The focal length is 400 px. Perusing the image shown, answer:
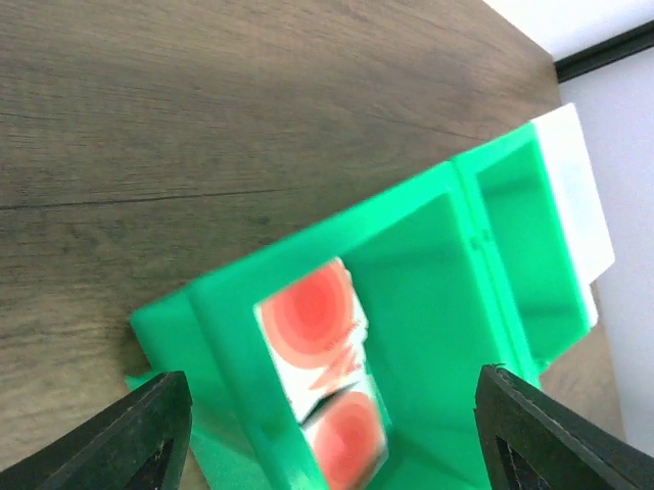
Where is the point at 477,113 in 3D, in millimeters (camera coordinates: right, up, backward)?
(142, 131, -386)

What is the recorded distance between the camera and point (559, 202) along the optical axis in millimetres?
255

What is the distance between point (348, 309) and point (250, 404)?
114 millimetres

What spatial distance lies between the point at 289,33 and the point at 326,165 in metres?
0.076

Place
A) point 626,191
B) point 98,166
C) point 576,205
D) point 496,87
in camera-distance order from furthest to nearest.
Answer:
point 626,191
point 496,87
point 576,205
point 98,166

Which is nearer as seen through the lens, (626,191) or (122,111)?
(122,111)

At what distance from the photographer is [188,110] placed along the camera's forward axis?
170 mm

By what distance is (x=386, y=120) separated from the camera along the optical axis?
274mm

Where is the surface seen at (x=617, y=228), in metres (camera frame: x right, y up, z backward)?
(0.455, 0.032, -0.629)

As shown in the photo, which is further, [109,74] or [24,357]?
[109,74]

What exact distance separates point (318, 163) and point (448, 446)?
0.163 meters

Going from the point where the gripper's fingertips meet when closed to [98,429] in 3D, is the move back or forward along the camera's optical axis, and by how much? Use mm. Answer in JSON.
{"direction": "back", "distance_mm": 31}

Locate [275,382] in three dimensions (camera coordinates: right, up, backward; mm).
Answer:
(-12, -29, -87)

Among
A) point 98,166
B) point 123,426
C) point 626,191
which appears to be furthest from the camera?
point 626,191

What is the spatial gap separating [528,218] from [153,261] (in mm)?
228

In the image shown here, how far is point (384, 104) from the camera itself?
10.82 inches

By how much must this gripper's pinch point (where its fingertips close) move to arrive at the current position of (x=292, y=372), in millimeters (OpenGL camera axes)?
(-16, -16, -69)

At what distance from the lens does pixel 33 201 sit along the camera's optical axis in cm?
12.6

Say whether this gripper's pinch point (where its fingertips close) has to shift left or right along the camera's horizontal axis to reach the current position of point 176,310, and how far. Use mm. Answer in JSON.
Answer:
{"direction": "left", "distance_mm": 43}

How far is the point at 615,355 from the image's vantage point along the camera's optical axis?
64.2cm

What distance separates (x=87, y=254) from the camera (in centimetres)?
13.5

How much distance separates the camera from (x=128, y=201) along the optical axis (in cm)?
14.7

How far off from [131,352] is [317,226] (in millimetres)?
87

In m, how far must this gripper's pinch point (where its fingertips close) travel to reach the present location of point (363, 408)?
0.122

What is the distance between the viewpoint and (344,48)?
9.98 inches

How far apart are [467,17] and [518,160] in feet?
0.783

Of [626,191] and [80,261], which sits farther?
[626,191]
